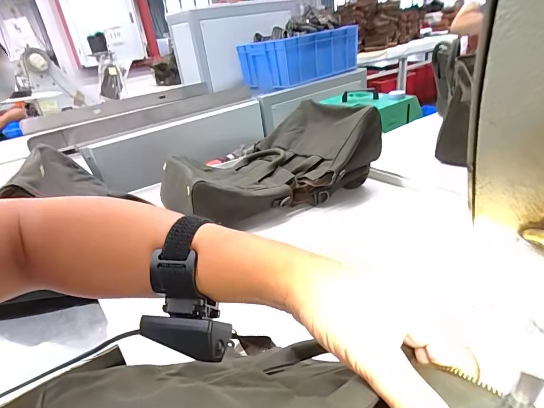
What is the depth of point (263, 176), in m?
0.648
